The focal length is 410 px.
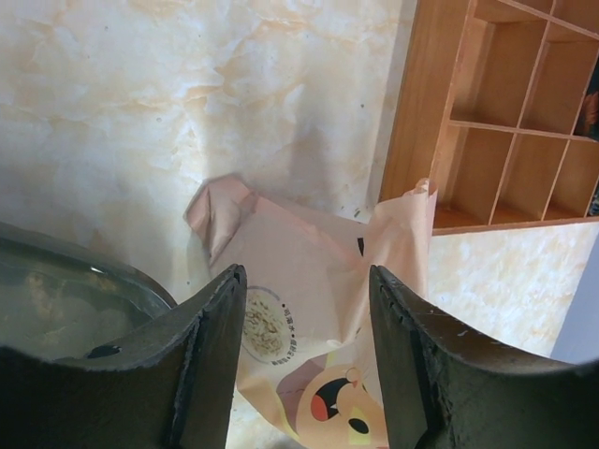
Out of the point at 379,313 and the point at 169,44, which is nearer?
the point at 379,313

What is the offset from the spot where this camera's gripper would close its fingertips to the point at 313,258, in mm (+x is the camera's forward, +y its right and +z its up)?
(76, 5, 0)

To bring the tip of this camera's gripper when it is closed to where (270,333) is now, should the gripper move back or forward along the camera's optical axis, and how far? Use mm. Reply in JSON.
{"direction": "forward", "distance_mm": 88}

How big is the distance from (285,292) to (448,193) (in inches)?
8.46

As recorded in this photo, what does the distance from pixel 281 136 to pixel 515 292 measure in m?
0.40

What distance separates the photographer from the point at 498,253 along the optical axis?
18.07 inches

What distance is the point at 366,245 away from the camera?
0.21m

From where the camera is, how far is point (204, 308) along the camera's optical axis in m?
0.10

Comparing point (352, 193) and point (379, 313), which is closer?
point (379, 313)

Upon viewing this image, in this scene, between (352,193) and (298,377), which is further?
(352,193)

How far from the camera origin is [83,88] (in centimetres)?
21.3

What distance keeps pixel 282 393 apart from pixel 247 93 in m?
0.19

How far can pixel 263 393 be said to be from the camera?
260 mm

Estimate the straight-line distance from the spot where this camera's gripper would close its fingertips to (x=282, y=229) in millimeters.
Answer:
93

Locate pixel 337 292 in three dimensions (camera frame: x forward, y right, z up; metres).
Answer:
(0.216, 0.020, -0.036)

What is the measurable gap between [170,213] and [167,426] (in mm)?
204

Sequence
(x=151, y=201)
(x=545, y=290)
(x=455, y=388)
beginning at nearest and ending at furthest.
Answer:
(x=455, y=388) < (x=151, y=201) < (x=545, y=290)

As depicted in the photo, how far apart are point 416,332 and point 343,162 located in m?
0.23

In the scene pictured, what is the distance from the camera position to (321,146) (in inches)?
11.63

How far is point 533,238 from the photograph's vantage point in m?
0.49

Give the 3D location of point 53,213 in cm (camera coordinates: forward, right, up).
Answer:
(22.6, -13.7, 0.6)

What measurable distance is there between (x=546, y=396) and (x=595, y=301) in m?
0.73

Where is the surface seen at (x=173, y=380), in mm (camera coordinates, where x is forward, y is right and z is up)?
(71, -22, -27)

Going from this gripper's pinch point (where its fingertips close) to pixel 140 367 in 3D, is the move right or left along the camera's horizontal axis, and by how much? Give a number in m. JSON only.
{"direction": "left", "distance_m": 0.026}

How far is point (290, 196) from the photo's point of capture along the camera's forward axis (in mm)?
297

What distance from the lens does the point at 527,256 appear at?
0.49m

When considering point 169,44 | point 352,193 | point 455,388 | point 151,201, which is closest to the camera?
point 455,388
